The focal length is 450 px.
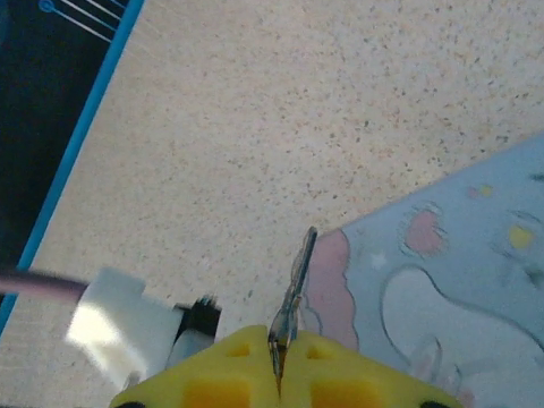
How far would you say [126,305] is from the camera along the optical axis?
12.6 centimetres

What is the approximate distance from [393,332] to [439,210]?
70 millimetres

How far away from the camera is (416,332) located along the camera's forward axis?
22.6 cm

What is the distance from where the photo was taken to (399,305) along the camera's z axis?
0.24 metres

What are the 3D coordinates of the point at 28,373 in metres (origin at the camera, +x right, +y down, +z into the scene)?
(-0.278, 0.194, 0.511)

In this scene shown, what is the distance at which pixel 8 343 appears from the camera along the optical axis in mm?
572

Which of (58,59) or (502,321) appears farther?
(58,59)

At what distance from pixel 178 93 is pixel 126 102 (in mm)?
114

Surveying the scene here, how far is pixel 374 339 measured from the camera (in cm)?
24.1

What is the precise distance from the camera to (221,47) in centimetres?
43.2

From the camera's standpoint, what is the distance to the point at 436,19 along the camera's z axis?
0.27m

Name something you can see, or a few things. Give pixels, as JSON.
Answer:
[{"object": "pink cable", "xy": [13, 281]}, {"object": "key", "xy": [298, 278]}]

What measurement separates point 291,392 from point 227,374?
1.2cm

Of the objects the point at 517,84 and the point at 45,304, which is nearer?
the point at 517,84

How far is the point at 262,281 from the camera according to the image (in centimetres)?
31.2

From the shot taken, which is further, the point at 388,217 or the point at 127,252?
the point at 127,252

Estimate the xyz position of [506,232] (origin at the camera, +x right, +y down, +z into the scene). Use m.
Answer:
(0.112, 0.014, 0.212)

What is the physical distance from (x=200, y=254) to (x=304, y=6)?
0.22 metres
